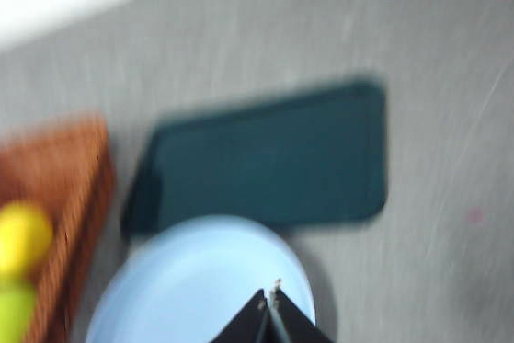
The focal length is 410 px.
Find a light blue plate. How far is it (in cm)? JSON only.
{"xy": [189, 294], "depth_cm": 36.0}
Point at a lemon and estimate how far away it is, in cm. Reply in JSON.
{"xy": [18, 239], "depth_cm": 38.5}
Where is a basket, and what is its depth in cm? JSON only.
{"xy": [61, 156], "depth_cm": 48.0}
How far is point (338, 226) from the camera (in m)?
0.337
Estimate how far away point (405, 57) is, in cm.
39.6
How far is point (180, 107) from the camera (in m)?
0.487
